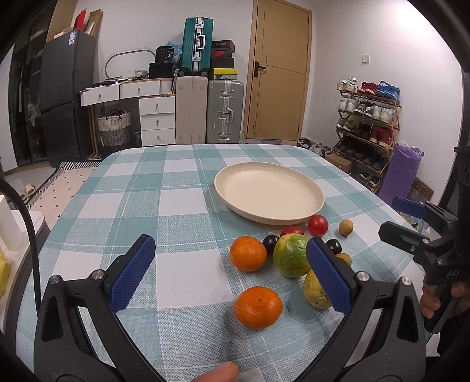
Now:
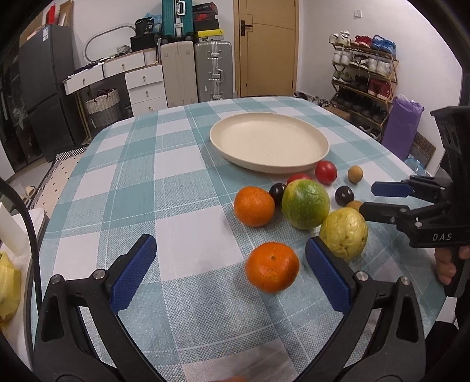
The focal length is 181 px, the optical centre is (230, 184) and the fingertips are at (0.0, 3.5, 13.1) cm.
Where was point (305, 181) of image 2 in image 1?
[295, 236]
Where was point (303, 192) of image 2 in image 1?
[293, 245]
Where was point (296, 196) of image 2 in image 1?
[286, 249]
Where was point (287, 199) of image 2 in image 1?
[278, 251]
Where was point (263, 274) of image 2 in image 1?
[249, 312]
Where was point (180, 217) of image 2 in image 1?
[180, 255]
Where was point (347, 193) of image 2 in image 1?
[335, 246]
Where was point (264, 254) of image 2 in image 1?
[252, 296]
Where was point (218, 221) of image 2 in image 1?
[214, 263]
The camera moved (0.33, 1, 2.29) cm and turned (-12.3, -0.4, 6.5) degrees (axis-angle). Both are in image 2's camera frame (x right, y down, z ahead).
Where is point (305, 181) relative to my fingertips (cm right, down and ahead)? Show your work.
In image 1: (295, 236)
Lens distortion: small
Without the rotation = (295, 236) rotated by (12.3, 0.4, -6.5) degrees = (297, 189)
Disparity in x = 297 - 305 = -8 px, too small to triangulate
Depth by eye ~ 15.3 cm
Right of the camera ~ 6.7 cm
Down from the camera ~ -0.3 cm
From the fingertips = (right, down, depth) - fingertips = (6.7, -0.3, 15.3) - (0.0, 3.5, 13.1) = (6.7, -3.8, 2.2) cm
Is that point where the fingertips would close? no
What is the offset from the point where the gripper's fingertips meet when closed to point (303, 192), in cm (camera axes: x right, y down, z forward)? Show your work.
In image 1: (293, 245)
Lens distortion: small
Without the rotation = (293, 245) rotated by (12.3, 0.4, -6.5) degrees = (296, 197)
Disparity in x = 296 - 303 = -7 px, too small to triangulate
Depth by eye ~ 14.8 cm
Right of the camera ~ 6.4 cm
Down from the camera ~ 0.6 cm
From the fingertips = (right, down, depth) - fingertips = (6.4, 0.6, 14.8) - (0.0, 3.5, 13.1) = (6.4, -2.9, 1.7) cm
Is that point where the fingertips would close? no
